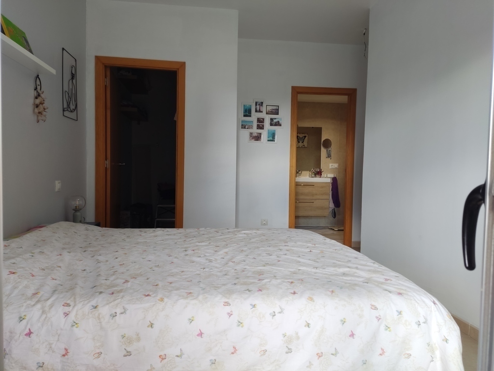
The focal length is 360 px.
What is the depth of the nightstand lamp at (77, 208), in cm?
284.0
